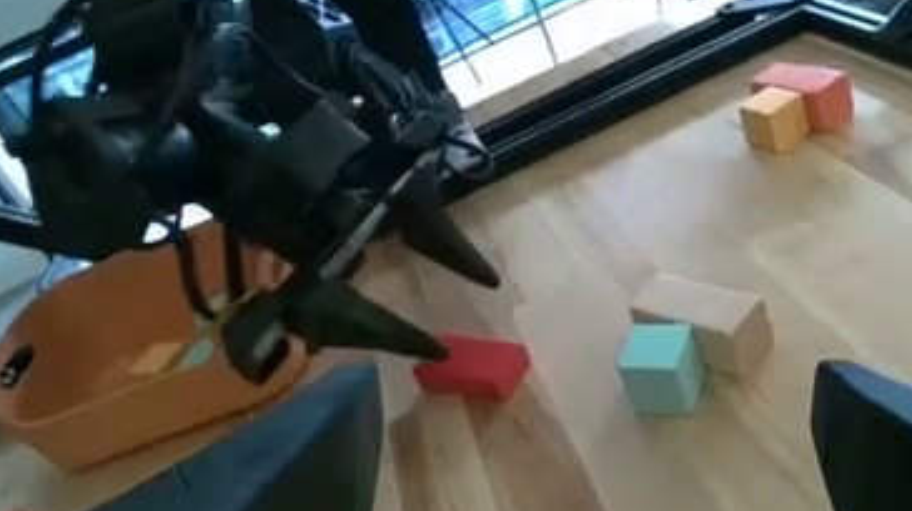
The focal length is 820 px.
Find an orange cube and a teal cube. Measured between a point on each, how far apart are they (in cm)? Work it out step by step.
Orange cube: pixel (818, 81), depth ≈ 52.4 cm
Teal cube: pixel (660, 364), depth ≈ 36.3 cm
Difference across the image ≈ 20.5 cm
Depth difference = 52.4 - 36.3 = 16.1 cm
Total distance = √(difference across the image² + depth difference²) = √(20.5² + 16.1²) = 26.1 cm
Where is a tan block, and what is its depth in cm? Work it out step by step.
Pixel: (772, 111)
Edge pixels: (742, 120), (808, 120)
Size in pixels = 808 - 742 = 66 px
Actual size ≈ 4.1 cm
Distance from the camera = focal length · actual size / size in pixels = 820 · 4.1 / 66 = 50.9 cm
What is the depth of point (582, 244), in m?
0.526
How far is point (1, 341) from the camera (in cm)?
54.1
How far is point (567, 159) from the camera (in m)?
0.632
